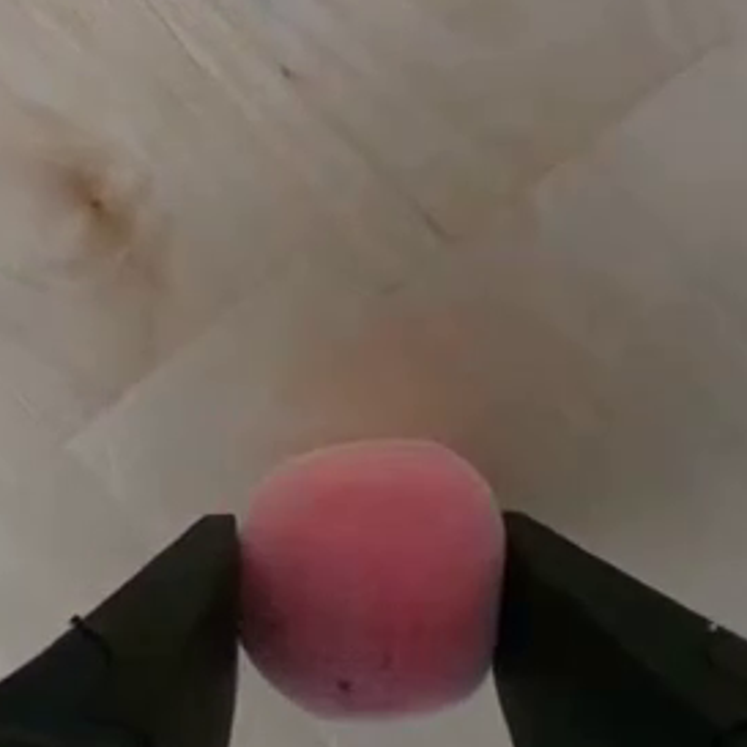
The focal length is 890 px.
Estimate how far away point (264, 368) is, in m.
0.113
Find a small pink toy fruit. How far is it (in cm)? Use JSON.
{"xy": [370, 559], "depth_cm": 9.1}
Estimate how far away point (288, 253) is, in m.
0.108
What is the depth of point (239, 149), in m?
0.106
